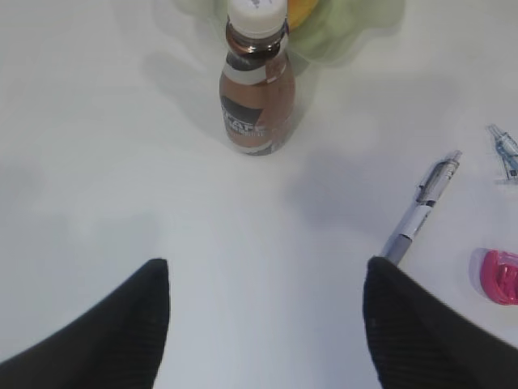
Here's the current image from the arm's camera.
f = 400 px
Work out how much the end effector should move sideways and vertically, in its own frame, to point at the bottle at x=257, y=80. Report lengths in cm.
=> 0.4 cm left and 4.1 cm up.
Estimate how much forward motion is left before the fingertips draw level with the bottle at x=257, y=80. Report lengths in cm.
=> Approximately 16.1 cm.
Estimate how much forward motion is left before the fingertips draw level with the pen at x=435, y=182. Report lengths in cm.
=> Approximately 22.0 cm.
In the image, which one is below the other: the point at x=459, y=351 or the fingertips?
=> The point at x=459, y=351.
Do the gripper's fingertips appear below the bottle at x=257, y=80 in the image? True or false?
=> True.
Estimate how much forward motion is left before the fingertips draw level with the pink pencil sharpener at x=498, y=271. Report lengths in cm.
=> Approximately 16.6 cm.
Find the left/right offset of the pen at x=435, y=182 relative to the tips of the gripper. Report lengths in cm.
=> 14.7 cm right.
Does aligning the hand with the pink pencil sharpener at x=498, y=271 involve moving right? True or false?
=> True.
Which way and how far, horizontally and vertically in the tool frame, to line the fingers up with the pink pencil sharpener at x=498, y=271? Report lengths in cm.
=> 18.3 cm right and 10.5 cm down.
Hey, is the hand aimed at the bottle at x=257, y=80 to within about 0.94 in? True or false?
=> False.
